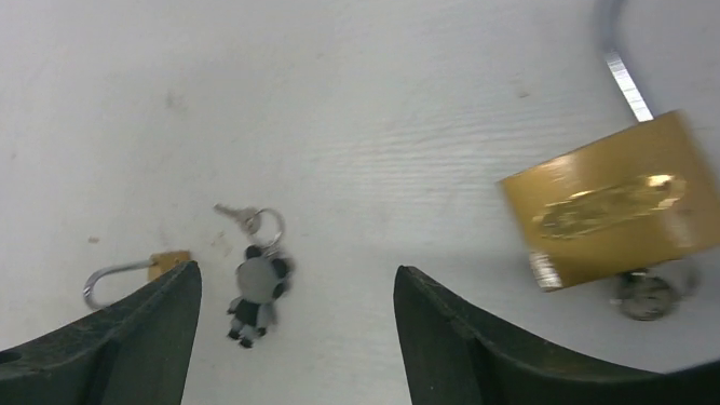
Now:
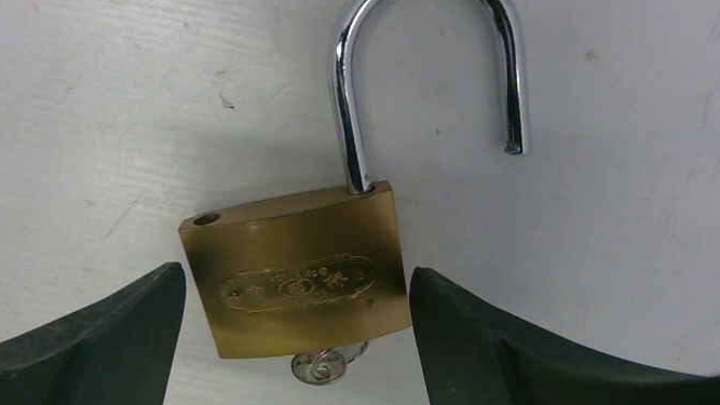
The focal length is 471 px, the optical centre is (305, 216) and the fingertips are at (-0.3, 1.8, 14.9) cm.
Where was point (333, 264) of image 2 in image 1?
[636, 179]
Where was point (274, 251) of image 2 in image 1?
[577, 179]
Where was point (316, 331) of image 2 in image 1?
[633, 248]
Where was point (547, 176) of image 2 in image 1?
out of view
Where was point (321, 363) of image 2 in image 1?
[646, 293]
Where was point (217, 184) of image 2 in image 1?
[526, 154]
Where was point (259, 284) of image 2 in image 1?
[569, 210]
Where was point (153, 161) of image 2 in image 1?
[472, 149]
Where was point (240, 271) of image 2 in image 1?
[549, 202]
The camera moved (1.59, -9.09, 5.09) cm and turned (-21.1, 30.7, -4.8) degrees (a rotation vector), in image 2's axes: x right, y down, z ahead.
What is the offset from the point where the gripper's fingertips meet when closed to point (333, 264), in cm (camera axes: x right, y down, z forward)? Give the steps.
Match in image 1: (636, 179)
Lens distortion: small
Corrected for the turn = (636, 179) rotated by (21.1, -30.7, 4.8) degrees = (360, 29)
Shift in y = 29 − 264 = -235 px
Pixels from centre = 29 − 216 = -187 px
Depth = (focal length × move down − pixels from centre × move ahead) ÷ shift = (471 × (-9.09) − (-187) × 5.09) ÷ (-235) = (-4281.39 − (-951.83)) ÷ (-235) = -3329.56 ÷ (-235) = 14.2 cm
Right of the camera = (x − centre x) × depth ÷ focal length = (333 − 305) × 14.2 ÷ 471 = 0.8 cm
Down from the camera = (y − centre y) × depth ÷ focal length = (264 − 216) × 14.2 ÷ 471 = 1.4 cm
From the fingertips = (right, down, depth) − fingertips = (0.8, 1.4, 14.2) − (-0.3, 1.8, 14.9) = (1.1, -0.4, -0.7) cm
Between the fingers? yes
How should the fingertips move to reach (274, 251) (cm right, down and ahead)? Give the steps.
Match in image 1: (577, 179)
Lens distortion: small
Corrected for the turn = (577, 179) rotated by (21.1, -30.7, 4.8) degrees = (316, 19)
Shift in y = 19 − 251 = -232 px
Pixels from centre = 19 − 216 = -197 px
Depth = (focal length × move down − pixels from centre × move ahead) ÷ shift = (471 × (-9.09) − (-197) × 5.09) ÷ (-232) = (-4281.39 − (-1002.73)) ÷ (-232) = -3278.66 ÷ (-232) = 14.1 cm
Right of the camera = (x − centre x) × depth ÷ focal length = (274 − 305) × 14.1 ÷ 471 = -0.9 cm
Down from the camera = (y − centre y) × depth ÷ focal length = (251 − 216) × 14.1 ÷ 471 = 1.0 cm
From the fingertips = (right, down, depth) − fingertips = (-0.9, 1.0, 14.1) − (-0.3, 1.8, 14.9) = (-0.6, -0.8, -0.8) cm
Between the fingers? maybe
